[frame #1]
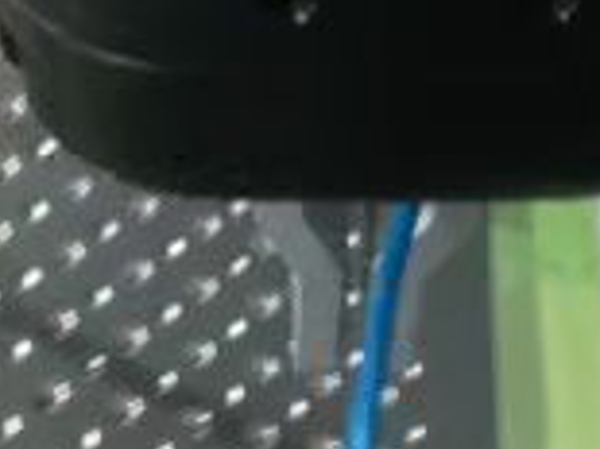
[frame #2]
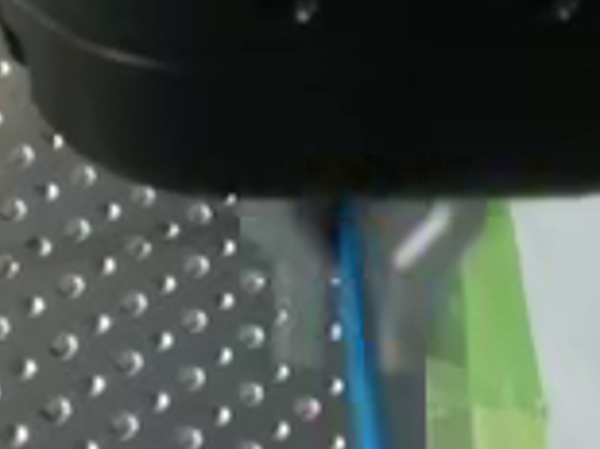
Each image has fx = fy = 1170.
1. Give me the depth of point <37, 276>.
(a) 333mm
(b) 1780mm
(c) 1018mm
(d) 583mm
a
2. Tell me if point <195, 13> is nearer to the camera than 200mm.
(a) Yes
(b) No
a
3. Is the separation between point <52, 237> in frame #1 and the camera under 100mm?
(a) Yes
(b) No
b
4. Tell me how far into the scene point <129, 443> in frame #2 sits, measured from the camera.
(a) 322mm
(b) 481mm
a
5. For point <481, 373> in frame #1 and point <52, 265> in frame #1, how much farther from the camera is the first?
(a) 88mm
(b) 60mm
b
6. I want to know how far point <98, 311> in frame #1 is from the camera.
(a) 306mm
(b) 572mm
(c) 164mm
a
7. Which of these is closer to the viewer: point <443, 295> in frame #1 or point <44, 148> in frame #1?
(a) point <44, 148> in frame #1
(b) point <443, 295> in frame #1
a
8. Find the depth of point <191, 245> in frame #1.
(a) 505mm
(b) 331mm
b
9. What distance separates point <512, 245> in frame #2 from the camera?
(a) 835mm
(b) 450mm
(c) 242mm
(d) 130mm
b
